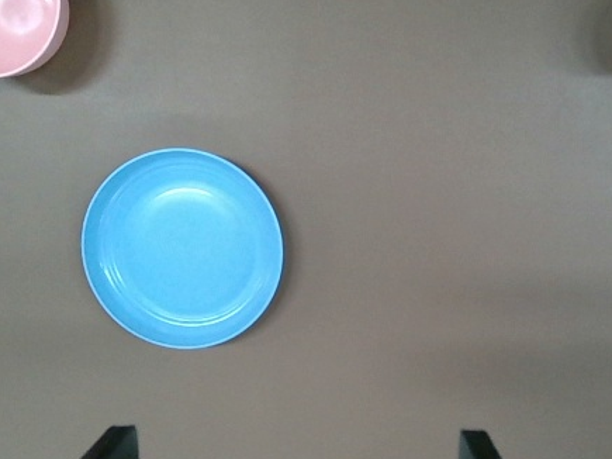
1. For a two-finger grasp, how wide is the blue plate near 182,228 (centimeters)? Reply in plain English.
The blue plate near 182,228 is roughly 19.7 cm across.
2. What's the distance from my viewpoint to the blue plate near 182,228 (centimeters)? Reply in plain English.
From the viewpoint of this photo, the blue plate near 182,228 is 54.6 cm away.
